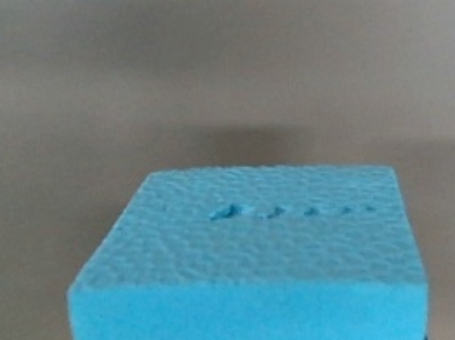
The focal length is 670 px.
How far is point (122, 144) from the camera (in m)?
0.249
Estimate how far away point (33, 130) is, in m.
0.252
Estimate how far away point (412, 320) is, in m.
0.111
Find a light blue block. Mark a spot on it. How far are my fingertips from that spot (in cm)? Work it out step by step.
Where the fingertips would meet: pixel (270, 321), depth ≈ 16.4 cm
Light blue block: pixel (247, 307), depth ≈ 11.0 cm
Forward = object depth - fingertip depth = 11.0 - 16.4 = -5.4 cm
Right of the fingertips ≈ 0.0 cm
Down from the fingertips ≈ -2.2 cm
Distance = √(forward² + right² + down²) = √((-5.4)² + 0.0² + (-2.2)²) = 5.8 cm
